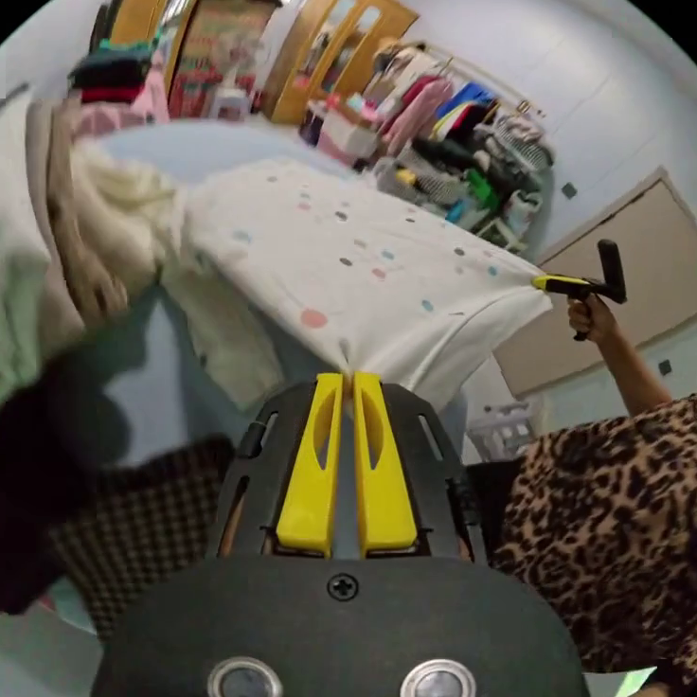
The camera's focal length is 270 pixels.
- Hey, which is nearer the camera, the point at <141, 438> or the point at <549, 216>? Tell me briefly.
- The point at <141, 438> is nearer the lens.
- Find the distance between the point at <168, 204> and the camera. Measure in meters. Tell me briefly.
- It's about 0.43 m away.
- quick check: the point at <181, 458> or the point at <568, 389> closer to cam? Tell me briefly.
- Looks like the point at <181, 458>.
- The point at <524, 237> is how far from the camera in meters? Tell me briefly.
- Around 1.97 m.
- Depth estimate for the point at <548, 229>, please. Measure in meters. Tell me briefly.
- Close to 1.83 m.
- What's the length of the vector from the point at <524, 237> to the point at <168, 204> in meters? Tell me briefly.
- My estimate is 2.54 m.
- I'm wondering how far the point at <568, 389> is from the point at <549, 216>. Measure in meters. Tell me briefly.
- ~1.50 m
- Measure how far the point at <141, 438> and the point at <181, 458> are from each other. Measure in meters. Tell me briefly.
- I'd say 0.10 m.
